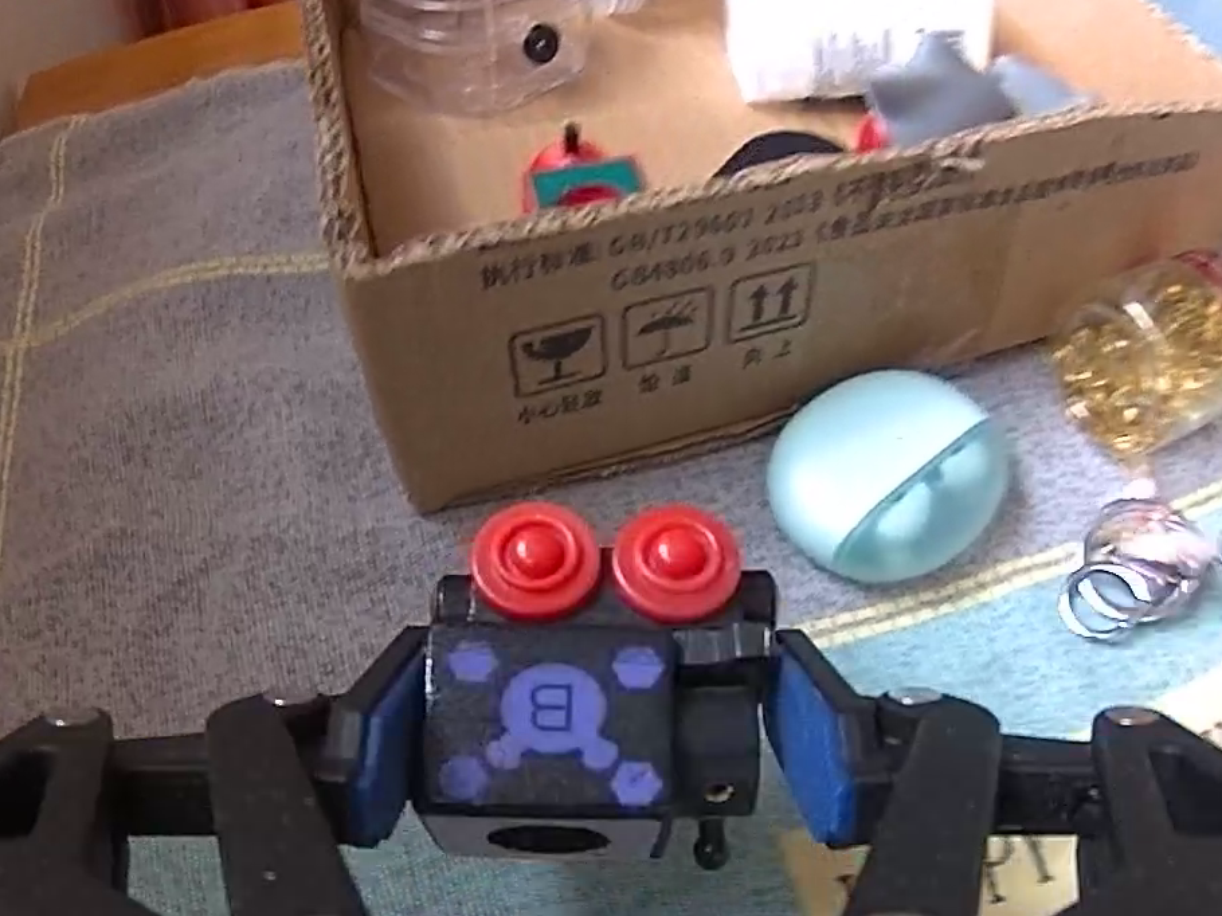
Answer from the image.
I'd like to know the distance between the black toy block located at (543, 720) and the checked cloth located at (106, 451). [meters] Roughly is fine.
approx. 0.18m
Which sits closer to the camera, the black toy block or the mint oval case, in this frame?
the black toy block
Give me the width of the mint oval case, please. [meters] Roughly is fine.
approx. 0.05m
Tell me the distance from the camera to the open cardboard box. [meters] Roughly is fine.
approx. 0.22m
